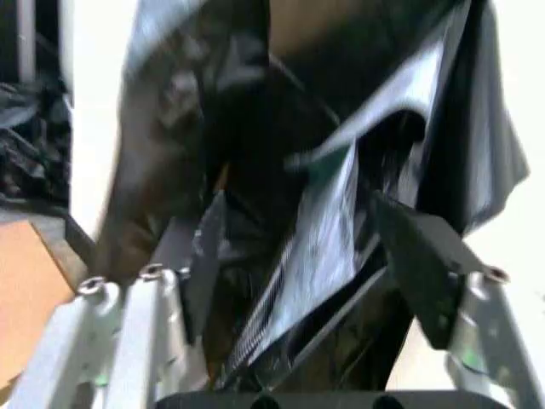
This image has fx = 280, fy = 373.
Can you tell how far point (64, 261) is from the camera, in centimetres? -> 63.1
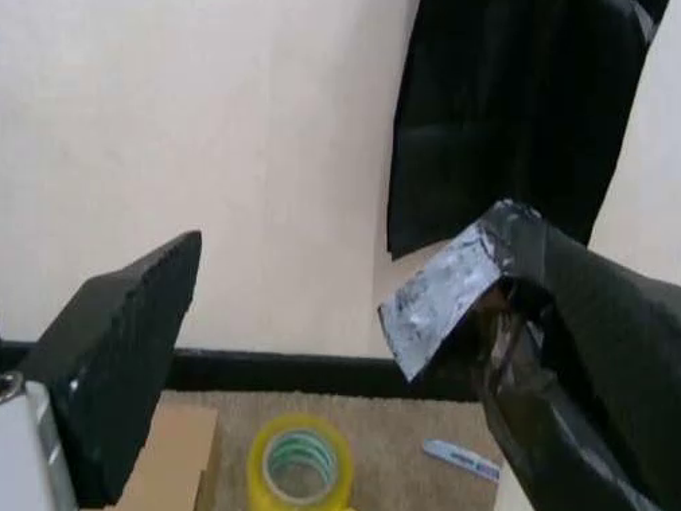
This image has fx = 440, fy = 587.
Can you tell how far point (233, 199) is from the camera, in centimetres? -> 52.9
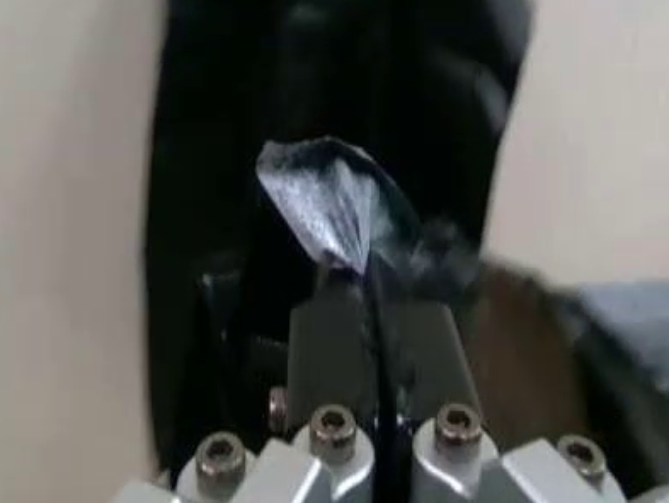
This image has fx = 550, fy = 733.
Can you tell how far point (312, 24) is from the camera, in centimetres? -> 36.0
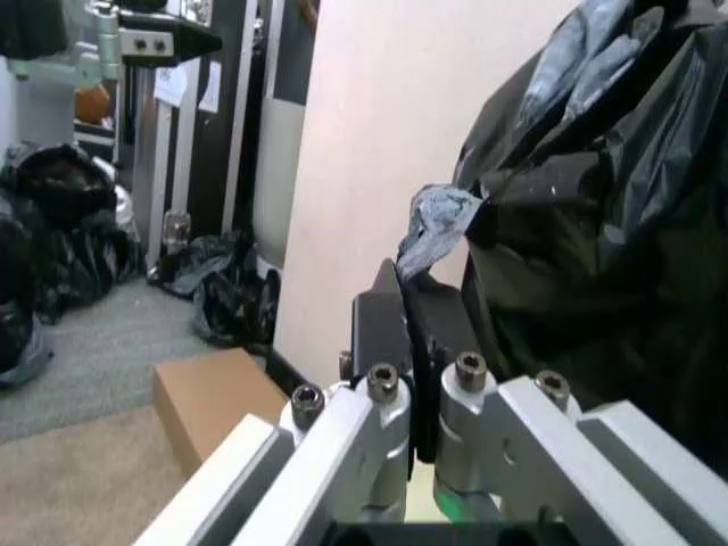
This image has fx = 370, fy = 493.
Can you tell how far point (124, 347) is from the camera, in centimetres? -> 80.7
